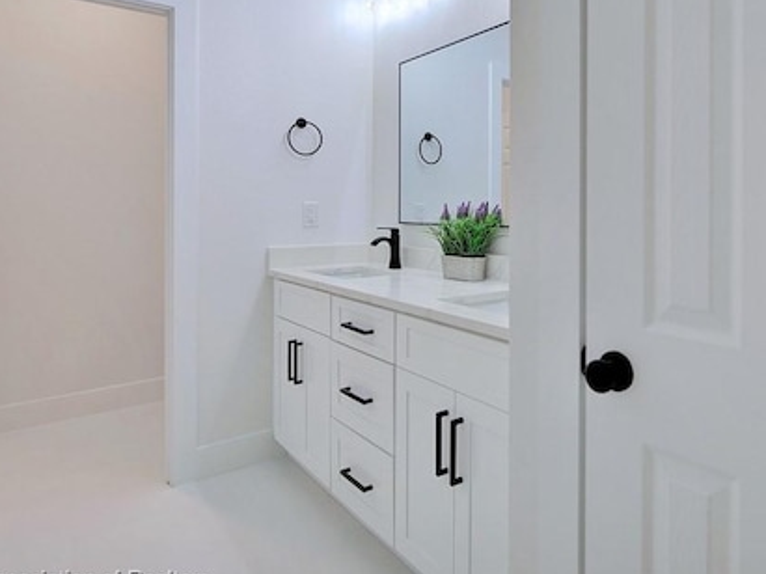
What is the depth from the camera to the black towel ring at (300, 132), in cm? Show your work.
Edge pixels: (303, 117), (303, 158)
Real size parallel to the image plane ≈ 18.3 cm
Size in the image = 158 - 117 = 41 px
Focal length ≈ 570 px
Depth = focal length · real size / size in the image = 570 · 18.3 / 41 = 254.4 cm
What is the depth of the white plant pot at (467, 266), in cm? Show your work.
Edge pixels: (441, 267), (486, 268)
Real size parallel to the image plane ≈ 16.5 cm
Size in the image = √((486 - 441)² + (268 - 267)²) = 45 px
Depth = focal length · real size / size in the image = 570 · 16.5 / 45 = 209.0 cm
